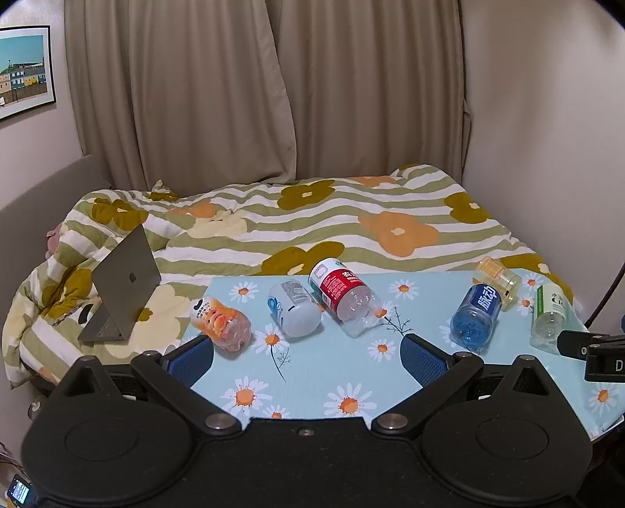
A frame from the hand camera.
Input: So how far is the spot at (468, 171) from the spot at (472, 101)? Give it in mm.
Output: 393 millimeters
Input: Is the separation between the spot at (472, 101) and the camera under 810 millimeters? (yes/no)
Output: no
Input: how far the spot at (361, 337) from the spot at (276, 154)
Give it in mm.
Output: 1210 millimeters
